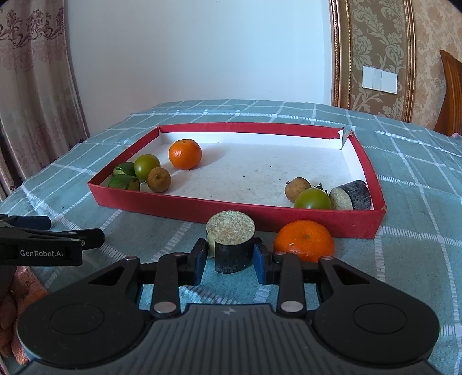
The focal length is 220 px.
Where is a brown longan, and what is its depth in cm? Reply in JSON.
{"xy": [158, 179], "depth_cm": 23.1}
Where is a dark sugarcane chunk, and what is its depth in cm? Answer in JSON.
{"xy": [350, 195], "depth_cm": 16.4}
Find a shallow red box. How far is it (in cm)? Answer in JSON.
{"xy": [202, 206], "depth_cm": 18.2}
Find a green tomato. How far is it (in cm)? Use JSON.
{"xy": [147, 167], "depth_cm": 25.2}
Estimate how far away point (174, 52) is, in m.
0.741
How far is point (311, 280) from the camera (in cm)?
8.4
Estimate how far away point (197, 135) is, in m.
0.349
